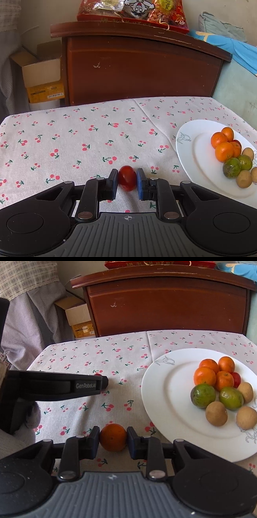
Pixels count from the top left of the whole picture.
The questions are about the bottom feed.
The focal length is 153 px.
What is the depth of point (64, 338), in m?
0.550
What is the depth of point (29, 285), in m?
0.378
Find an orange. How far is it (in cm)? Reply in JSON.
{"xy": [112, 440], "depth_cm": 12.6}
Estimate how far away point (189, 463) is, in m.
0.060
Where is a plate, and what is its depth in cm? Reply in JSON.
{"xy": [157, 400], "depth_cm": 18.0}
